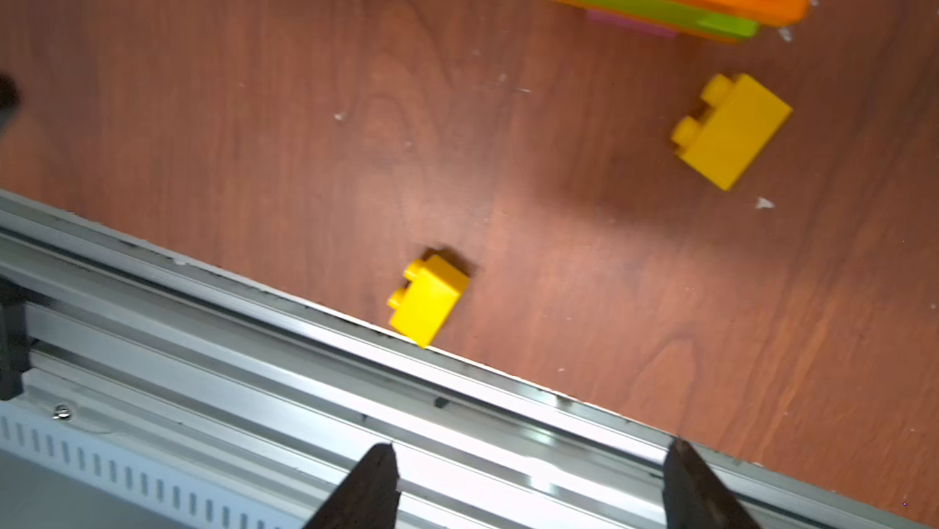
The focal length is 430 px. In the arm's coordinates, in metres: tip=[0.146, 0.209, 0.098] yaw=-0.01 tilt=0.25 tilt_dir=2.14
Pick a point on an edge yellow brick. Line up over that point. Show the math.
Edge yellow brick: at (429, 300)
Where the gripper would land: (564, 294)
Error right in the image ≈ -0.056 m
Error up in the image ≈ -0.001 m
Image right, in the arm's axes = (cos(yaw), sin(yaw)) = (cos(-0.01), sin(-0.01)) = (1.000, -0.010)
Image up, in the arm's axes = (-sin(yaw), cos(yaw)) = (0.010, 1.000)
Move = error right × image right + error up × image up = -0.056 × (1.000, -0.010) + (-0.001) × (0.010, 1.000) = (-0.056, 0.000) m
New position = tip + move = (0.146, 0.209) + (-0.056, 0.000) = (0.090, 0.209) m
Length of the move = √((-0.056)² + 0.000²) = 0.056 m
Already lined up (within 0.02 m)? 0.056 ≥ 0.02, so no
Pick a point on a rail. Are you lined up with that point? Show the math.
Rail: at (277, 379)
Where the gripper would land: (564, 294)
Error right in the image ≈ -0.143 m
Error up in the image ≈ -0.052 m
Image right, in the arm's axes = (cos(yaw), sin(yaw)) = (cos(-0.01), sin(-0.01)) = (1.000, -0.010)
Image up, in the arm's axes = (-sin(yaw), cos(yaw)) = (0.010, 1.000)
Move = error right × image right + error up × image up = -0.143 × (1.000, -0.010) + (-0.052) × (0.010, 1.000) = (-0.144, -0.051) m
New position = tip + move = (0.146, 0.209) + (-0.144, -0.051) = (0.002, 0.158) m
Length of the move = √((-0.144)² + (-0.051)²) = 0.153 m
Lined up (within 0.02 m)? 0.153 ≥ 0.02, so no
